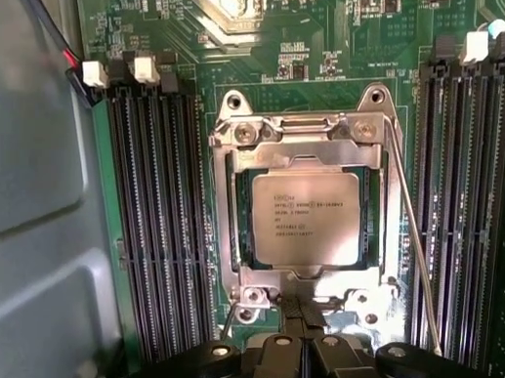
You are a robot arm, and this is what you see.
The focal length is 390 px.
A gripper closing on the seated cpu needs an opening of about 4.4 centimetres.
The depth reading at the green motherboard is 14.6 centimetres.
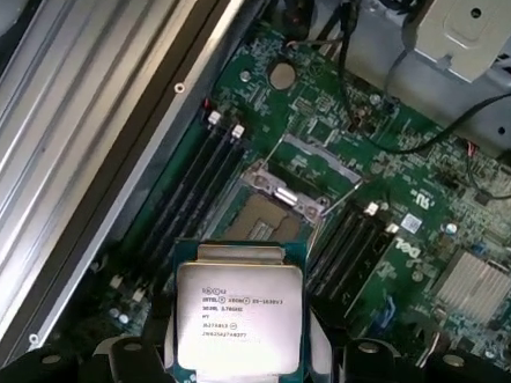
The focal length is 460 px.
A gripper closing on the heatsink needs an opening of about 4.7 centimetres.
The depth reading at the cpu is 14.2 centimetres.
